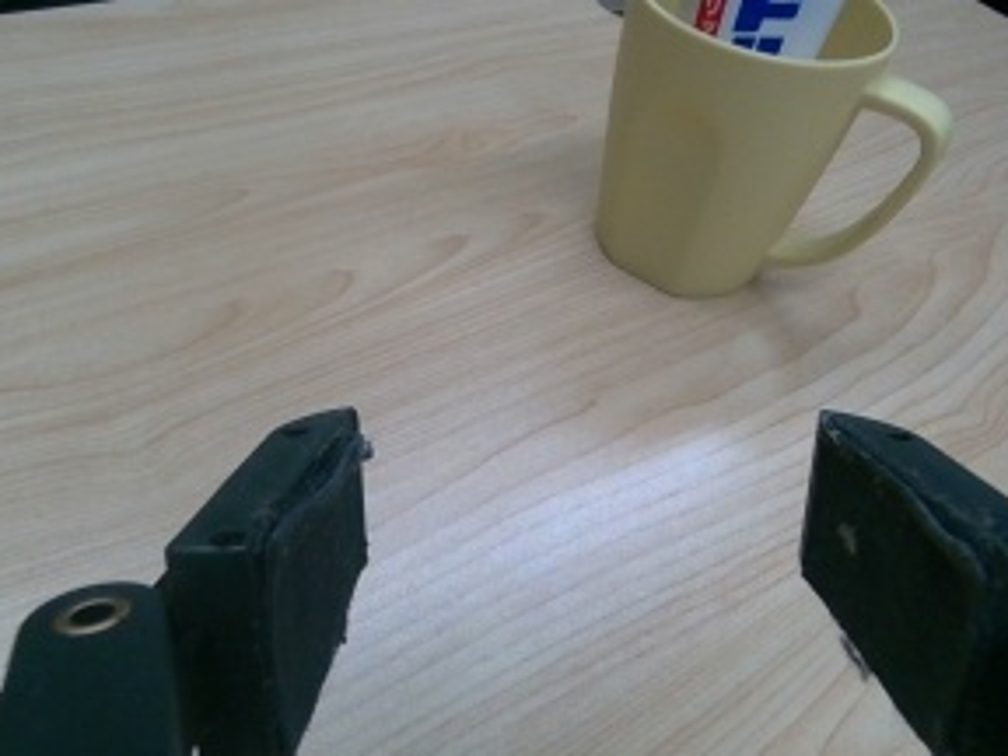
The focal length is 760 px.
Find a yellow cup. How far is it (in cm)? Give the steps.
Position in the image: (729, 117)
Endpoints: (607, 148), (943, 148)
Apparent size = 943 − 607 = 336 px
Physical size ≈ 10.9 cm
Distance = focal length × physical size / apparent size = 760 × 10.9 / 336 = 24.7 cm
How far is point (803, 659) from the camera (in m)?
0.215
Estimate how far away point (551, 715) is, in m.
0.198
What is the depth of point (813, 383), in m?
0.283
